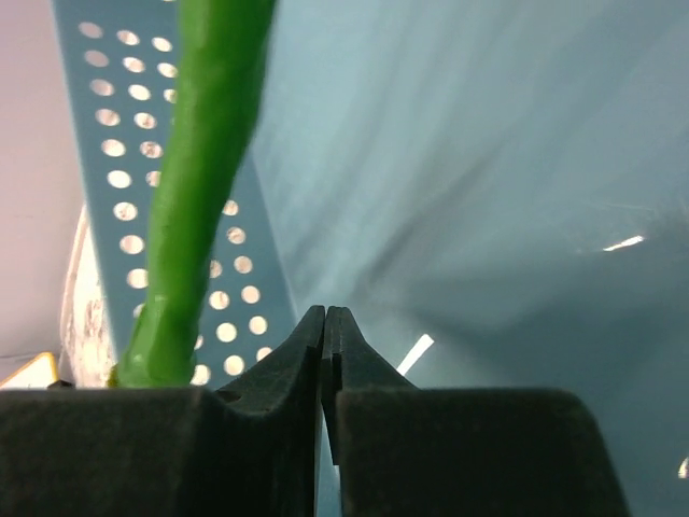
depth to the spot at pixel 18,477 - 30 mm
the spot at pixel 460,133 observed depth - 133 mm
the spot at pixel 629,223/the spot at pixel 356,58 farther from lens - the spot at pixel 356,58
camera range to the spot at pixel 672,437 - 100 mm
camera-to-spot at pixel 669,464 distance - 101 mm
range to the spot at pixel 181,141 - 95 mm
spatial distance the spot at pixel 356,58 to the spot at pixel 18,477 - 165 mm
